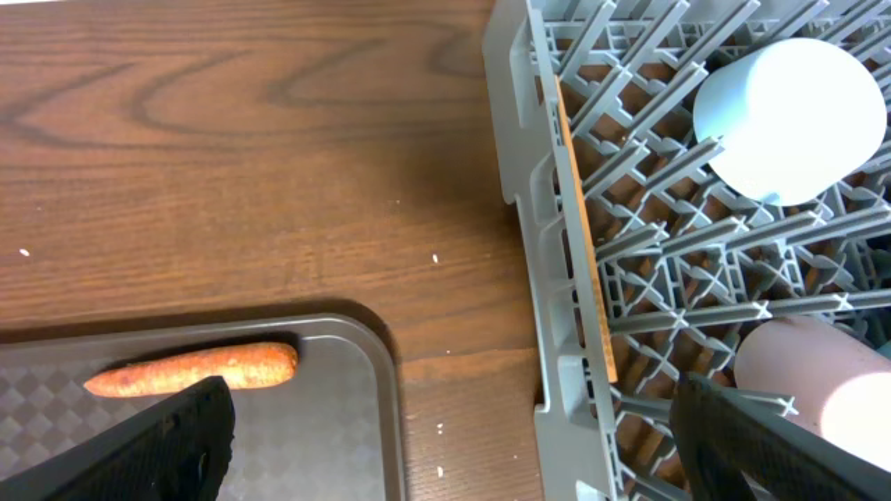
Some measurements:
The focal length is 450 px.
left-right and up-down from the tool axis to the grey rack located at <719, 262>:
right by 8.4 inches, down by 3.3 inches
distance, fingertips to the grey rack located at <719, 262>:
13.1 inches
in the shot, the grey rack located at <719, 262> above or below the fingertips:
above
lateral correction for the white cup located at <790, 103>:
right
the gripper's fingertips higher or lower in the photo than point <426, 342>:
lower
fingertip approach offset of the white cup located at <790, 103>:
9.1 inches
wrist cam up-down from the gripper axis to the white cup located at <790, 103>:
up by 1.4 inches
